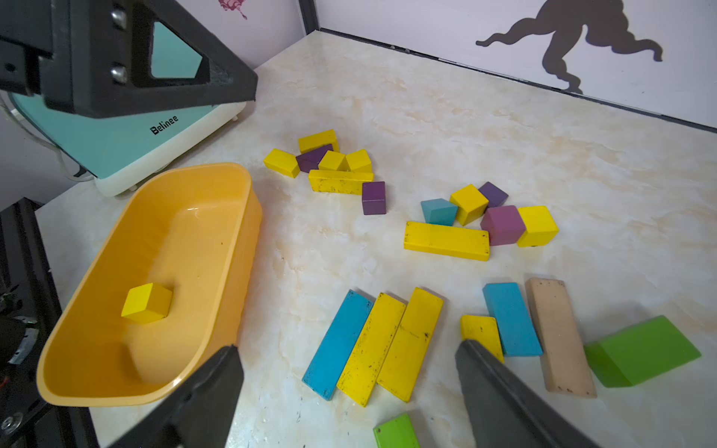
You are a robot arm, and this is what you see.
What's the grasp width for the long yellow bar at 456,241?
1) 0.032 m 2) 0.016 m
1

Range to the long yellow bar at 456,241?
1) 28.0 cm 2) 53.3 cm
1

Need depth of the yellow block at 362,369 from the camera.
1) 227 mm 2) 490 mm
1

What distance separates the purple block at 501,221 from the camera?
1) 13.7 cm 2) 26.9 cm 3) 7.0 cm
2

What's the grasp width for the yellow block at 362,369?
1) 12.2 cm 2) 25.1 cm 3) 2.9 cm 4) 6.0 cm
3

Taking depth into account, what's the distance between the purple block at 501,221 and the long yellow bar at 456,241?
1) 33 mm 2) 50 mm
2

